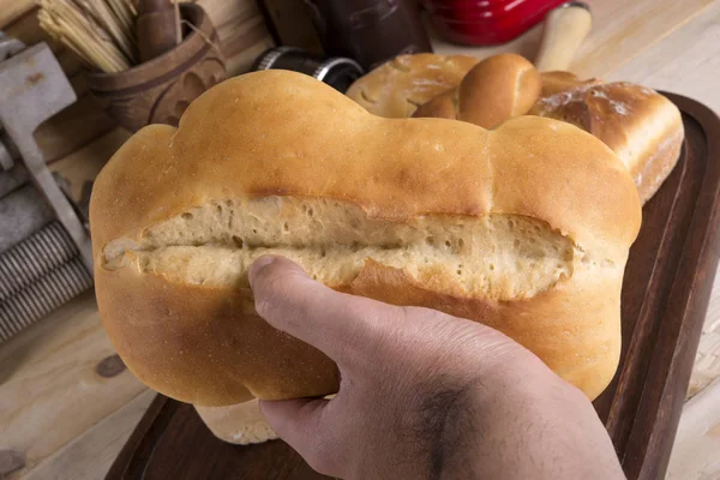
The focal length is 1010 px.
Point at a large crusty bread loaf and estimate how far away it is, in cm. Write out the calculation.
Location: (354, 234)
Opposite edges: (95, 239), (637, 229)
Apparent size = sqrt((637 - 95)^2 + (239 - 229)^2) = 542 px
Actual size: about 24.5 cm
Distance from the camera = focal length * actual size / apparent size = 1010 * 24.5 / 542 = 45.7 cm
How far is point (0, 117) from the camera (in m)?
0.59
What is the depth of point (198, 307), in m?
0.46
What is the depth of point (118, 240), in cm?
46.8
